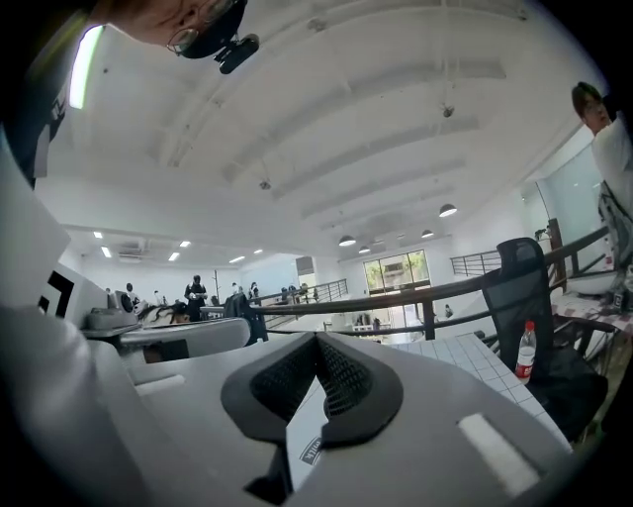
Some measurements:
What's the 3D distance the point at column 313, row 168 to the point at column 282, row 196?
roughly 111 cm
Please report the distance between the lens and the point at column 214, row 179.
Somewhere near 241 cm.
What's the distance from my viewpoint to the point at column 306, row 200?
401 cm from the camera.
Which of these two is further from the camera: the point at column 282, row 196, the point at column 314, row 312?
The point at column 282, row 196 is the more distant one.
Measure how far the point at column 306, row 200 and the point at column 314, row 312 are from each other.
About 359 cm apart.
